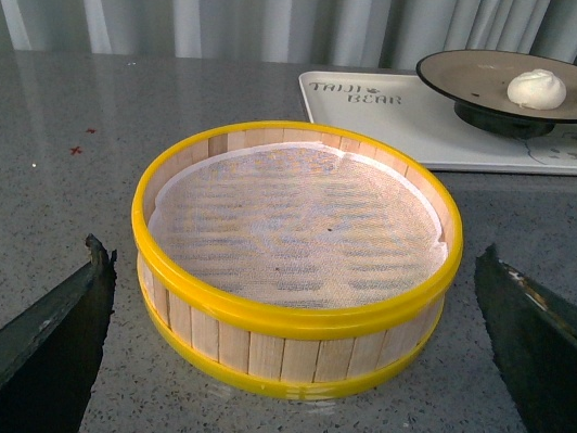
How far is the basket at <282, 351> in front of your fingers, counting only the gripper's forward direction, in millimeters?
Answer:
67 millimeters
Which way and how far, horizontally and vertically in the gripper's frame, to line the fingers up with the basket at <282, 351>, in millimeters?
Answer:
7 millimeters to the right, 113 millimeters down
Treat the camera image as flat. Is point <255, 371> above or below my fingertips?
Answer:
below
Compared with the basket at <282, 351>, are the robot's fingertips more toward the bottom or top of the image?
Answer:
top
